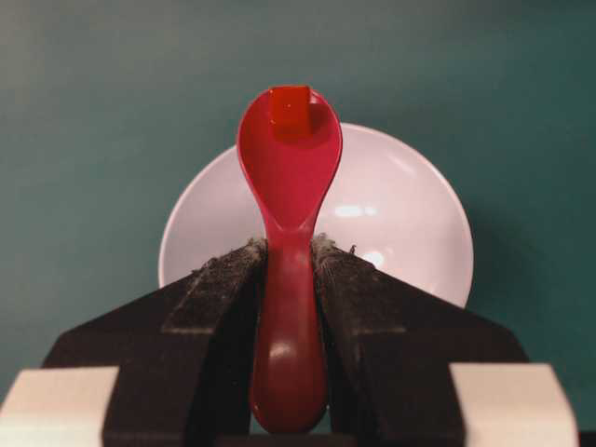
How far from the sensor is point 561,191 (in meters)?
0.375

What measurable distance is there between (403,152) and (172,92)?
0.209m

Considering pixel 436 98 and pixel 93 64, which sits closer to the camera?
pixel 436 98

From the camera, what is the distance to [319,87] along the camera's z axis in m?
0.440

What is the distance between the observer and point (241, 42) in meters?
0.472

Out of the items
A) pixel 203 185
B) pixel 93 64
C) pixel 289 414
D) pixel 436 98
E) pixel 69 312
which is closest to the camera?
pixel 289 414

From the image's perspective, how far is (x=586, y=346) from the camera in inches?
12.94

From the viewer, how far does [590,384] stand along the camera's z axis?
0.319 m

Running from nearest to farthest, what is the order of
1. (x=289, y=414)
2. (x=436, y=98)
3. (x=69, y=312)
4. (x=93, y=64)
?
(x=289, y=414) < (x=69, y=312) < (x=436, y=98) < (x=93, y=64)

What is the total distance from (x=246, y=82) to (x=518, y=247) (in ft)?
0.741

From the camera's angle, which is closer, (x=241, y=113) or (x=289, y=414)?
(x=289, y=414)

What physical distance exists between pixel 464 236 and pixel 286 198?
152 millimetres

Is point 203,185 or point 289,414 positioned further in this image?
point 203,185

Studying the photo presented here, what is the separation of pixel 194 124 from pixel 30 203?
126 millimetres

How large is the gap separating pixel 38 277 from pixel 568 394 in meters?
0.321

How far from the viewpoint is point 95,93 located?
0.462 m

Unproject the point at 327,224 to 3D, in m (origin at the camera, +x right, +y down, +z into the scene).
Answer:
(0.020, -0.004, 0.366)

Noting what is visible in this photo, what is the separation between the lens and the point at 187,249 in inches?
12.54

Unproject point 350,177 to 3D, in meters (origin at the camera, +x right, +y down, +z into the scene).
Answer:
(0.032, -0.031, 0.351)

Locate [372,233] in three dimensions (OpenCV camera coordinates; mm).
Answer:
(45, 1, 355)

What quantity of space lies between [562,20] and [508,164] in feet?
0.455

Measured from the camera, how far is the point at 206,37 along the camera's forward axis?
18.84 inches

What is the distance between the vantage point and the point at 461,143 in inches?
15.78
